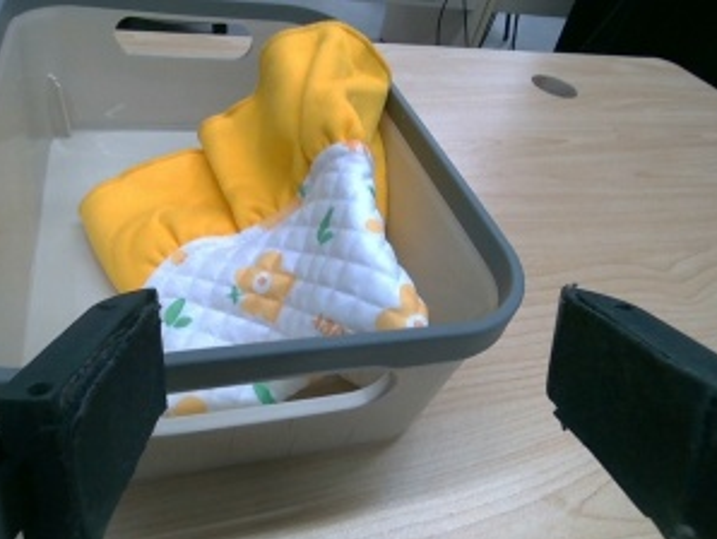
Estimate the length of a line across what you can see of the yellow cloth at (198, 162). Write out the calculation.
Actual size ≈ 15.3 cm
Edges: (88, 195), (381, 109)
Apparent size = √((381 − 88)² + (195 − 109)²) = 305 px
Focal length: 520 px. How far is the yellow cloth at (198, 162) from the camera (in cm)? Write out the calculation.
Depth = focal length × actual size / apparent size = 520 × 15.3 / 305 = 26.1 cm
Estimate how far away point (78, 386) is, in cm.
6.6
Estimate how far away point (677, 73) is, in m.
0.635
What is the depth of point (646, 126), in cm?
51.0
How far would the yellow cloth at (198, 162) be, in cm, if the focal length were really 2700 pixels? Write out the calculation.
Depth = focal length × actual size / apparent size = 2700 × 15.3 / 305 = 135.4 cm
